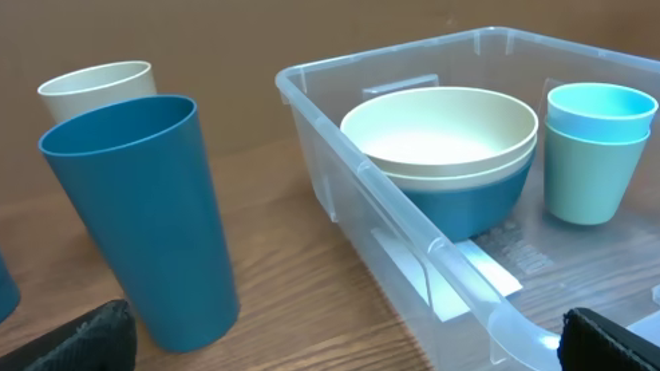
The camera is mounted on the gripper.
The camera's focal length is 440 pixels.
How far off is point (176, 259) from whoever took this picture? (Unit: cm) Close to 28.0 centimetres.
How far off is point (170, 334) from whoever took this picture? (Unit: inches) 12.3 inches, roughly.
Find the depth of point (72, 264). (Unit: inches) Its depth is about 17.2 inches.
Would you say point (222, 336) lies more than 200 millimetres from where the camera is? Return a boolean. True
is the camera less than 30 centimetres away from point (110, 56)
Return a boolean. False
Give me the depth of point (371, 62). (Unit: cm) That's 45.8 centimetres.
